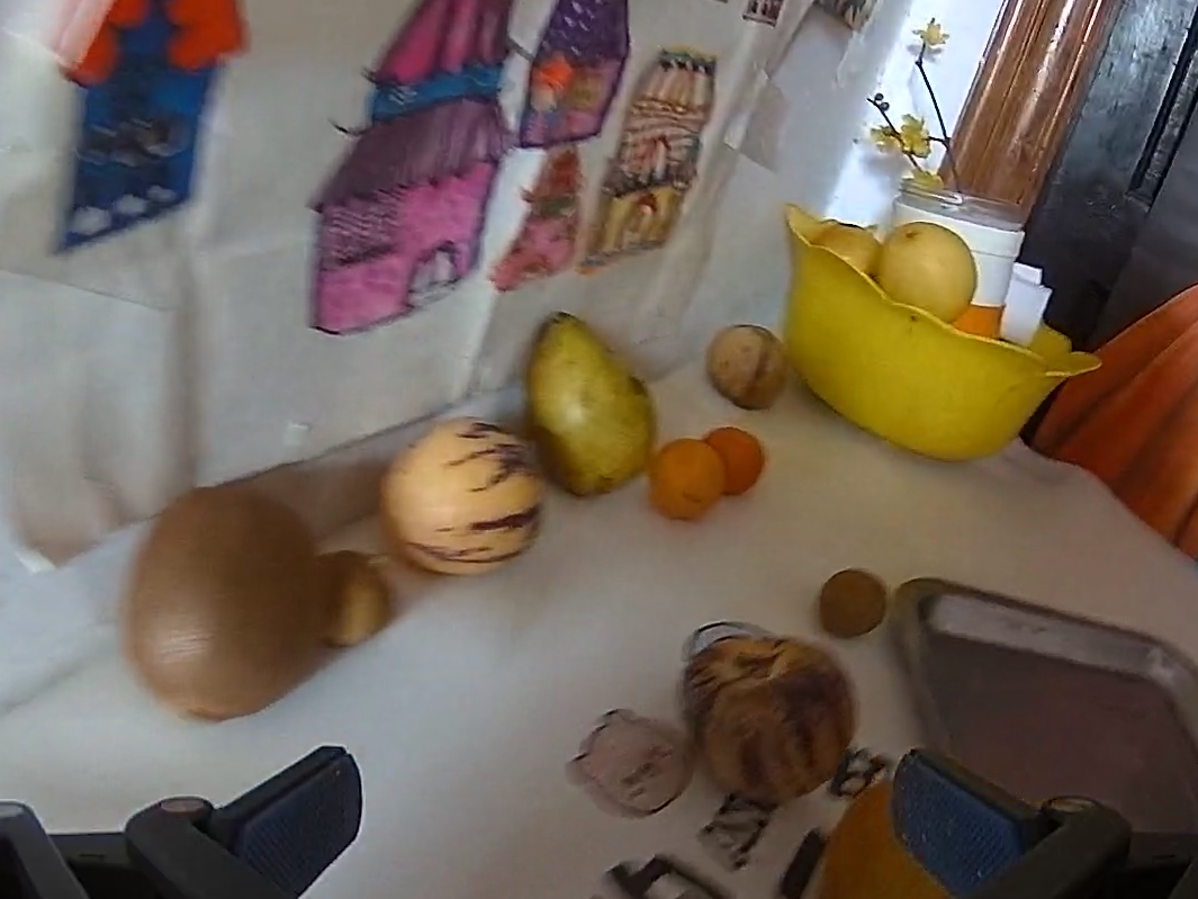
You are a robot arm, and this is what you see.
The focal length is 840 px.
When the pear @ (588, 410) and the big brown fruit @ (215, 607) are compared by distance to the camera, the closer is the big brown fruit.
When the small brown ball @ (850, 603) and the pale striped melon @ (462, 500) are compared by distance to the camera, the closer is the pale striped melon.
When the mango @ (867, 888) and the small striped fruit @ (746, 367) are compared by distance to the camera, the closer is the mango.
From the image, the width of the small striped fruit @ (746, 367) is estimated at 1.9 in.
